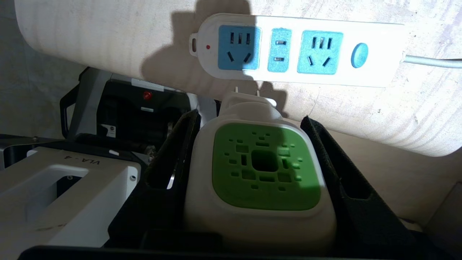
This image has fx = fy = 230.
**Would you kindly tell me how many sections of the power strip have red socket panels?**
None do, as the socket panels on the power strip are blue rather than red.

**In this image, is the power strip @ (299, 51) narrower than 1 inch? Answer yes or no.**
No

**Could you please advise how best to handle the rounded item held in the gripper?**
Please hold it firmly by its sides and keep the end with the prongs clear so they don't get bent.

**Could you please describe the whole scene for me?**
A dark gripper is holding a rounded white item with a green face full of slots, near a white power strip with blue socket panels. The strip lies on a pale, wood-like surface with its cable running off to the right. Some black and white machinery is visible on the left, and parts of the scene are in deep shadow.

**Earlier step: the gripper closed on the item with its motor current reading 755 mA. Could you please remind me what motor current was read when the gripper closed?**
It was 755 mA.

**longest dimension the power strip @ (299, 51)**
I'd say 7.0 inches.

